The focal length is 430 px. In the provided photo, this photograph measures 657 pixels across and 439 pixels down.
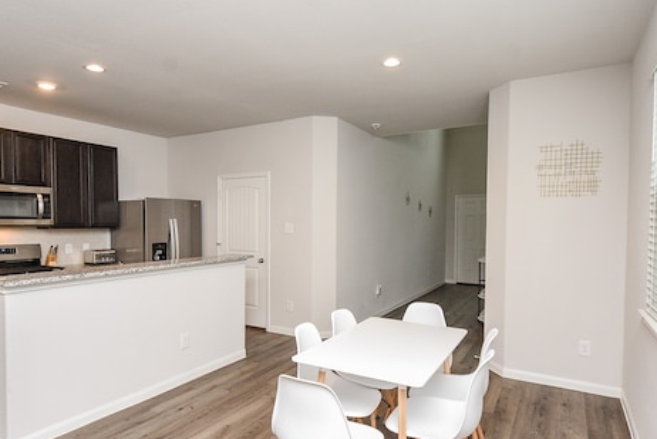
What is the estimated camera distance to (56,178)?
463cm

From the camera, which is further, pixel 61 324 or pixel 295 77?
pixel 295 77

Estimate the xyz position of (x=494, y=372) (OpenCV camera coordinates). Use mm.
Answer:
(1550, 1444, 3978)

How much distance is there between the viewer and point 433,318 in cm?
319

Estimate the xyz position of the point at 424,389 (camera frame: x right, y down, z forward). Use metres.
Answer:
(0.56, 1.00, 2.47)

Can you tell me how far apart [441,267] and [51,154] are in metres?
7.35

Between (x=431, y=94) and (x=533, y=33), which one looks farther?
(x=431, y=94)

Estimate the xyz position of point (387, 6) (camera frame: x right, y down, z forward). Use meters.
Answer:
(0.34, -1.23, 2.55)

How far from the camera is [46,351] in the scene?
2.67 m

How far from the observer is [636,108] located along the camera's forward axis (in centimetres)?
318

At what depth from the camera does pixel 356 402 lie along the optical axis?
2293 millimetres

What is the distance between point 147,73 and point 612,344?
4433 millimetres

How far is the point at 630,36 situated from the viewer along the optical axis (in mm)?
2955

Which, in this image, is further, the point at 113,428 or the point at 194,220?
the point at 194,220

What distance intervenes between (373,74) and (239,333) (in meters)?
2.76

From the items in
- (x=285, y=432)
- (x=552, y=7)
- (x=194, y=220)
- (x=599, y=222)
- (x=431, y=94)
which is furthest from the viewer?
(x=194, y=220)

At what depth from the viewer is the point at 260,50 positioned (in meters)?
3.16

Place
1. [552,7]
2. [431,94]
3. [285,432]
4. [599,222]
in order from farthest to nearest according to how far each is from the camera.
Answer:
[431,94], [599,222], [552,7], [285,432]

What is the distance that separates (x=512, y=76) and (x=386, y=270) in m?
3.47

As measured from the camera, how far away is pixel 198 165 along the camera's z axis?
6.02 m

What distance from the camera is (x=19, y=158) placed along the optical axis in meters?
4.31

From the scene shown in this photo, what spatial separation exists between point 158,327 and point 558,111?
3.77 meters

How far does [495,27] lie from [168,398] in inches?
141
